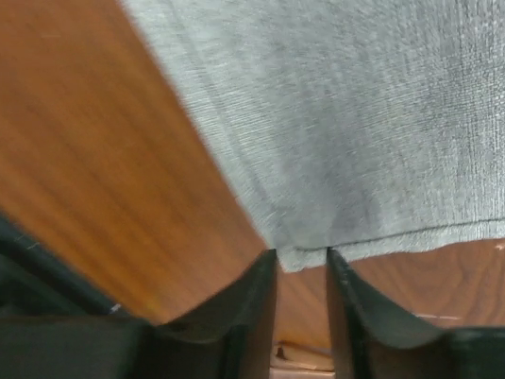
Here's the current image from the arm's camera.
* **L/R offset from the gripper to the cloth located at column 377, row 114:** 2.3 centimeters to the right
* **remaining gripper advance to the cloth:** 1.1 centimeters
